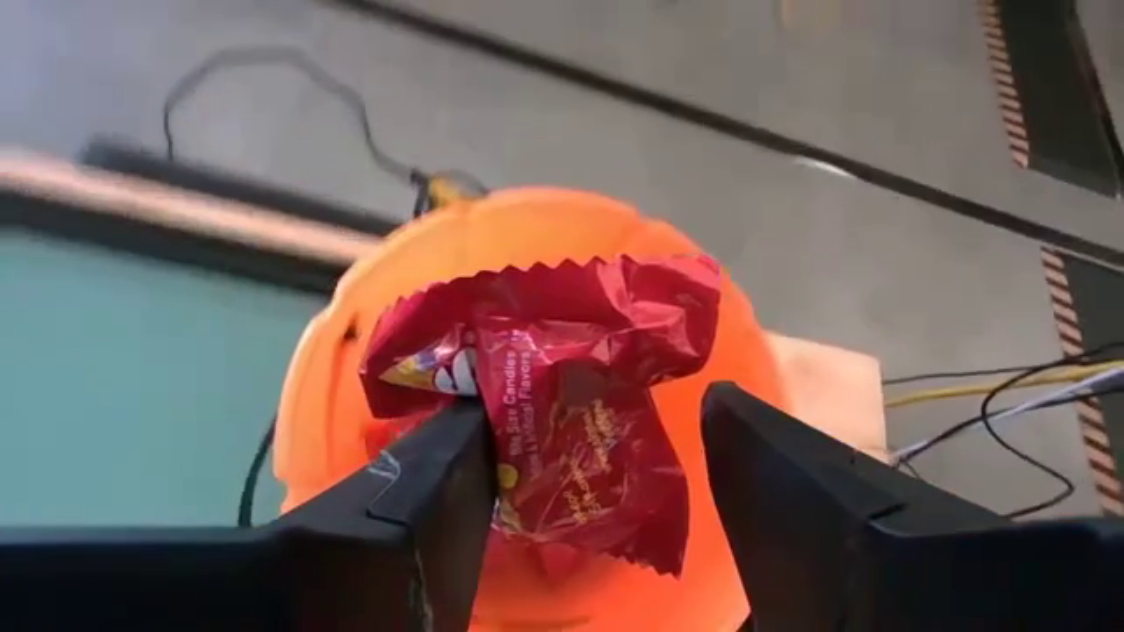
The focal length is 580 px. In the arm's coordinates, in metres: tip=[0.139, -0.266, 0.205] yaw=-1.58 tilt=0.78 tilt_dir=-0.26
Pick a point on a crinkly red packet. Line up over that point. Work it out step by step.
Crinkly red packet: at (571, 395)
Spot straight below the gripper: (616, 416)
Error right in the picture: about -0.013 m
Error up in the picture: about 0.000 m
Picture right, in the arm's axes = (cos(yaw), sin(yaw)) = (cos(-1.58), sin(-1.58)) = (-0.009, -1.000)
Picture up, in the arm's axes = (-sin(yaw), cos(yaw)) = (1.000, -0.009)
Move = error right * picture right + error up * picture up = -0.013 * (-0.009, -1.000) + 0.000 * (1.000, -0.009) = (0.000, 0.013) m
Goal = tip + move = (0.139, -0.266) + (0.000, 0.013) = (0.139, -0.253) m
Distance to move = sqrt(0.000^2 + 0.013^2) = 0.013 m
Already lined up (within 0.02 m)? 0.013 < 0.02, so yes
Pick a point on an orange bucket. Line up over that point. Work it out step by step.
Orange bucket: at (334, 380)
Spot straight below the gripper: (616, 416)
Error right in the picture: about -0.064 m
Error up in the picture: about 0.027 m
Picture right, in the arm's axes = (cos(yaw), sin(yaw)) = (cos(-1.58), sin(-1.58)) = (-0.009, -1.000)
Picture up, in the arm's axes = (-sin(yaw), cos(yaw)) = (1.000, -0.009)
Move = error right * picture right + error up * picture up = -0.064 * (-0.009, -1.000) + 0.027 * (1.000, -0.009) = (0.028, 0.064) m
Goal = tip + move = (0.139, -0.266) + (0.028, 0.064) = (0.167, -0.202) m
Distance to move = sqrt(0.028^2 + 0.064^2) = 0.070 m
Already lined up (within 0.02 m)? 0.070 >= 0.02, so no
